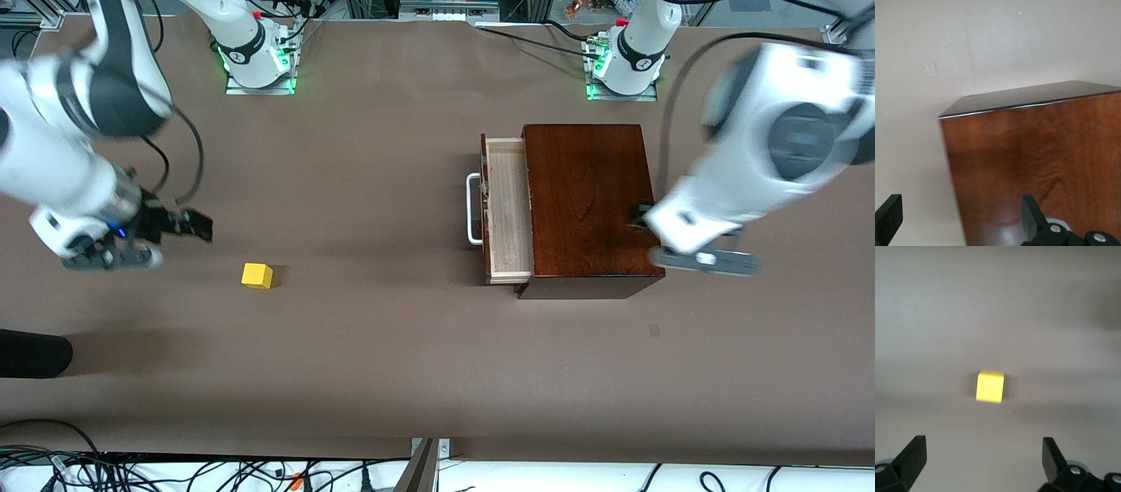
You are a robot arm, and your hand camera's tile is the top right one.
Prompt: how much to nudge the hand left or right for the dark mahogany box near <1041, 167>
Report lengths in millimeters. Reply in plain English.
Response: To be in line with the dark mahogany box near <1041, 167>, the fingertips should slide 106 mm to the right.

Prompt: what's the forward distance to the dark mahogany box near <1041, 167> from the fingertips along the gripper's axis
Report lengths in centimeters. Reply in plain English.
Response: The approach-axis offset between the TCP and the dark mahogany box near <1041, 167> is 12.6 cm.

